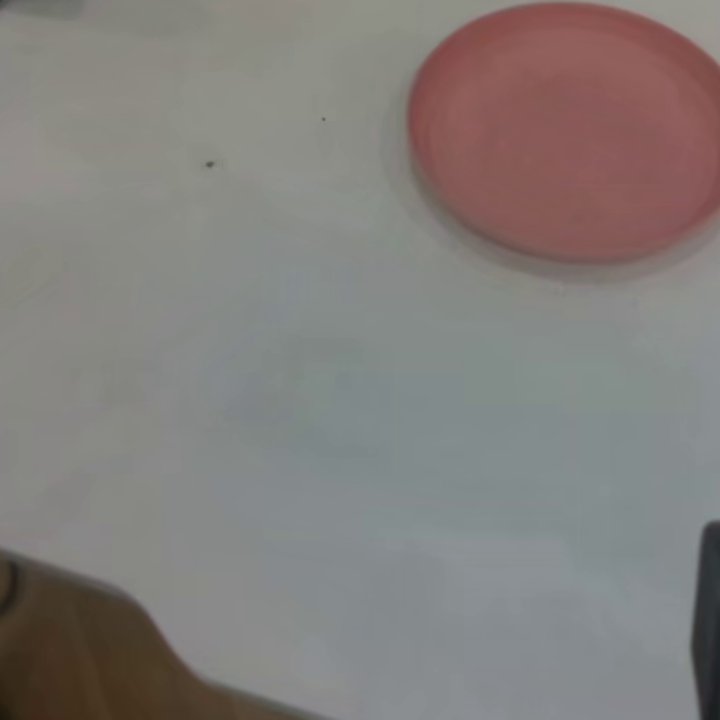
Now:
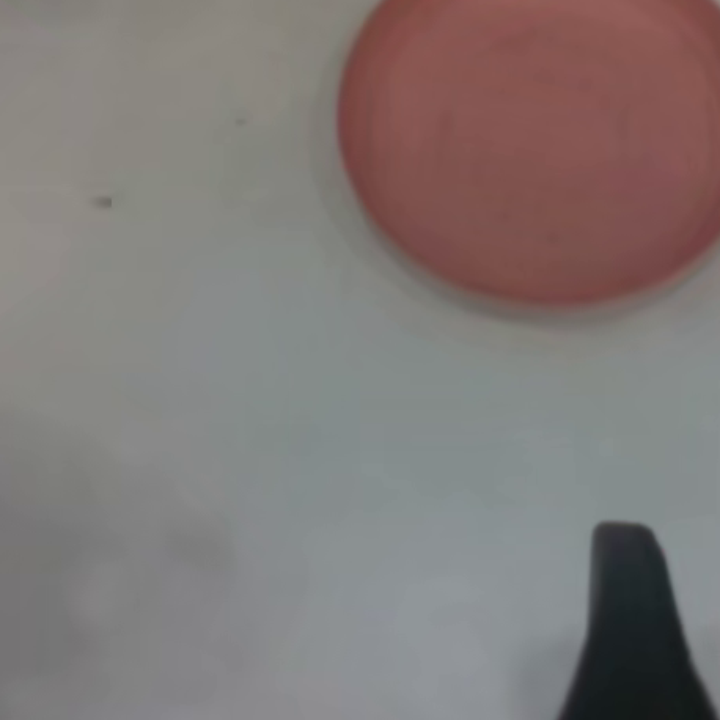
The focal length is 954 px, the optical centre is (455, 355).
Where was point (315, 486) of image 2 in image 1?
[366, 386]
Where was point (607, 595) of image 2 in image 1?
on the gripper
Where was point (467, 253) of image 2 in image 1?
[506, 227]
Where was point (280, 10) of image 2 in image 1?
[367, 51]
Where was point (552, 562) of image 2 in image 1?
[565, 460]
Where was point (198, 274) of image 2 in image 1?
[283, 224]
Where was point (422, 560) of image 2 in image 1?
[453, 449]
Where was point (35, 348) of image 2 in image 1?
[141, 265]
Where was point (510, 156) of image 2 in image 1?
[545, 162]
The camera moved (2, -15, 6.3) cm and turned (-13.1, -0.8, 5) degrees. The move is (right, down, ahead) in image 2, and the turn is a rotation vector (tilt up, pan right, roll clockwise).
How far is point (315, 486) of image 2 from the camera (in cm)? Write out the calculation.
Same point in image 1: (366, 386)
Lens distortion: small
Corrected for the turn = (366, 386) rotated by (13.1, 0.8, -5) degrees = (371, 173)
Parallax in y = 173 - 486 = -313 px
Pixels from centre = 173 - 355 = -182 px
Depth = (focal length * move down - pixels from centre * move ahead) / parallax = (954 * (-15) - (-182) * 6.3) / (-313) = (-14310 - (-1146.6)) / (-313) = -13163.4 / (-313) = 42.1 cm
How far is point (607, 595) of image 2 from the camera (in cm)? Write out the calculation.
Same point in image 1: it moves with the camera, so can't triangulate
Estimated depth ~ 10.4 cm
